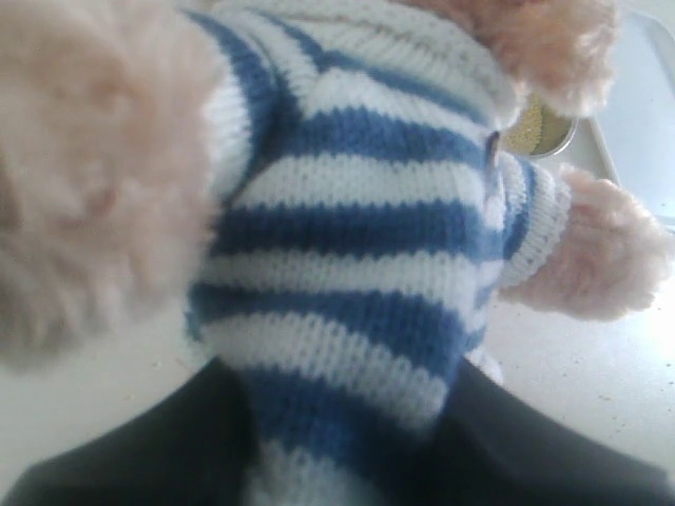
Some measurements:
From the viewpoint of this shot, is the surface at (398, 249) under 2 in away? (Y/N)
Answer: N
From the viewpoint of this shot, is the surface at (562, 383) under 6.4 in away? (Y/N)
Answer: N
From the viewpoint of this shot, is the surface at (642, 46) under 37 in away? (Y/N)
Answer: Y
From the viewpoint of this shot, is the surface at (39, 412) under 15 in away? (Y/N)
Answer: Y
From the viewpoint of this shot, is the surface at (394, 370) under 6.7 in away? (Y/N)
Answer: Y
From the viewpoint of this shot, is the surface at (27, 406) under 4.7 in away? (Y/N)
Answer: N
